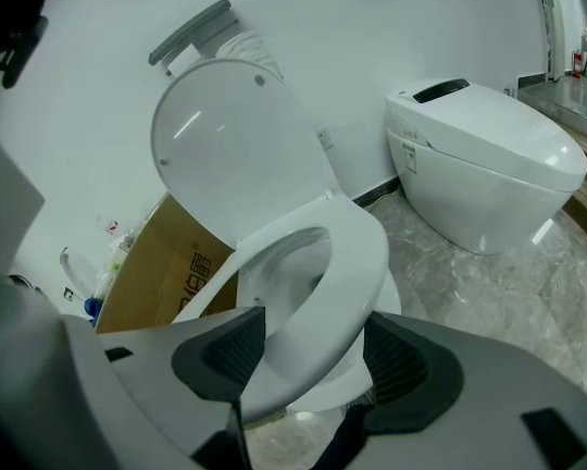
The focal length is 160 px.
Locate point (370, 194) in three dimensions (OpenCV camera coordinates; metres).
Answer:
(0.404, -0.217, 0.797)

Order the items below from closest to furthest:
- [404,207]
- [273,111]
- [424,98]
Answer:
[273,111] < [424,98] < [404,207]

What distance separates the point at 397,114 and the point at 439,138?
0.177 meters

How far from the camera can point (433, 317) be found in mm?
409

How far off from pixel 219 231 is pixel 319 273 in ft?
1.048

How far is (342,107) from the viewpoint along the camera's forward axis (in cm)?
50.7

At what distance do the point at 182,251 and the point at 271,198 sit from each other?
0.374 meters

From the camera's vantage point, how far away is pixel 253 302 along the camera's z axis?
392 millimetres

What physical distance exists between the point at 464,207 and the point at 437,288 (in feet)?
1.003

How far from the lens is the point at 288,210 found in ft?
1.361

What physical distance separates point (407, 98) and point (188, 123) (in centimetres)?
58.1

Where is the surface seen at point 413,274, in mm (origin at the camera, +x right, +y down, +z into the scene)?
(459, 158, 529)

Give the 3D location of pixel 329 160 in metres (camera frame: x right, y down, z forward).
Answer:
(0.153, -0.323, 0.660)

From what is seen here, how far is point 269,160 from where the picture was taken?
332 mm

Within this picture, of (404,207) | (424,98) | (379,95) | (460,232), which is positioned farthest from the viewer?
(404,207)

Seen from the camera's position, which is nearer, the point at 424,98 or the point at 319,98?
the point at 424,98

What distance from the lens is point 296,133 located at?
29.8cm

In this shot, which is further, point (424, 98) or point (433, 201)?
point (433, 201)

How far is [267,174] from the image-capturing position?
1.155ft

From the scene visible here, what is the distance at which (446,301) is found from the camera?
1.334ft

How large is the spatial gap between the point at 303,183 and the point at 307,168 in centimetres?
3.7

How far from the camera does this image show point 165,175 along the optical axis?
1.082ft

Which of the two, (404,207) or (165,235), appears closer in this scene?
(165,235)
